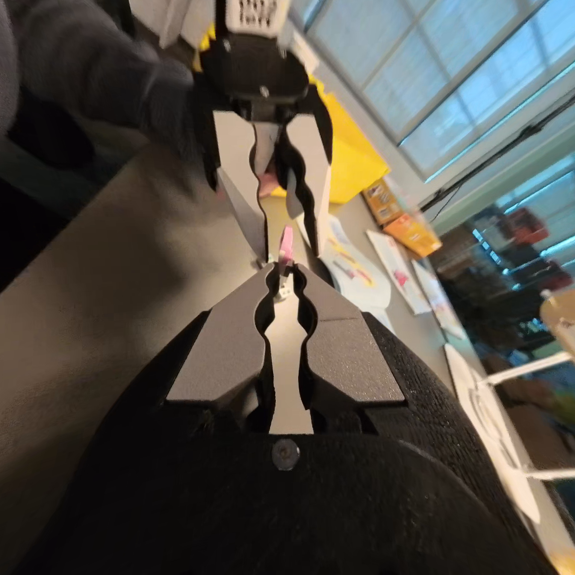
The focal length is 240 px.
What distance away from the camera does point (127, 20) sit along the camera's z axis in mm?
1303

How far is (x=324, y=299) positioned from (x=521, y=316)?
4208mm

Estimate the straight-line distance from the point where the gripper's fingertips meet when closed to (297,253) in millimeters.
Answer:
150

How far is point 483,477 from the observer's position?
0.050 m

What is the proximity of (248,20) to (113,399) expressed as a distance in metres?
0.242

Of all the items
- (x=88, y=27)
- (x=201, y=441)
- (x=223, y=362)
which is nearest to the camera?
(x=201, y=441)

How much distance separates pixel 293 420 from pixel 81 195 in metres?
1.084

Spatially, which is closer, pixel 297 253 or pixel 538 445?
pixel 297 253

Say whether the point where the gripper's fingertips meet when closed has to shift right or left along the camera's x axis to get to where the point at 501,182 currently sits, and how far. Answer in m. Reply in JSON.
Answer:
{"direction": "right", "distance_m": 2.645}

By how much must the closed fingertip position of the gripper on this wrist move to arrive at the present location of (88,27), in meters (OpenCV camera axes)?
(-0.171, -0.211, 0.055)

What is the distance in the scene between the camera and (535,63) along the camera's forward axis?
2.426 meters

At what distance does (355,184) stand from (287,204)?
0.284 meters

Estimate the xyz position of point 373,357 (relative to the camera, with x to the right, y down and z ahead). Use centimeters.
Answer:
(2.7, 2.2, 7.7)

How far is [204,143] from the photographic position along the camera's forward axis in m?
0.149

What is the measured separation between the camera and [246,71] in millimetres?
163

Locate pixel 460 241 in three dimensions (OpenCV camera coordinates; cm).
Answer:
(247.7, -65.3, 344.9)

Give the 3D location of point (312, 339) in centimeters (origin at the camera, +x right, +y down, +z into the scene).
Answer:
(0.9, 1.8, 8.3)

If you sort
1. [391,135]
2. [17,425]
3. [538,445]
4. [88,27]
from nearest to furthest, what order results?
[17,425] → [88,27] → [538,445] → [391,135]

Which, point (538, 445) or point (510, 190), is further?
point (510, 190)

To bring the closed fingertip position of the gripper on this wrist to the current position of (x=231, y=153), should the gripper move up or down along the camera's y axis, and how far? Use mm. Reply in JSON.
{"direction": "up", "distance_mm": 71}

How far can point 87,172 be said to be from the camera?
36.21 inches

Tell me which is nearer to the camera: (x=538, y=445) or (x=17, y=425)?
(x=17, y=425)

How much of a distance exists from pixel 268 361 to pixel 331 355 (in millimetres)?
20

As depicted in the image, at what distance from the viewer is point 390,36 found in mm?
2274

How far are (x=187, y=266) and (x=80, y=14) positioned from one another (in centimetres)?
24.3

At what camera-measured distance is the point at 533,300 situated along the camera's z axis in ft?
9.870

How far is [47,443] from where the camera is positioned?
0.326ft
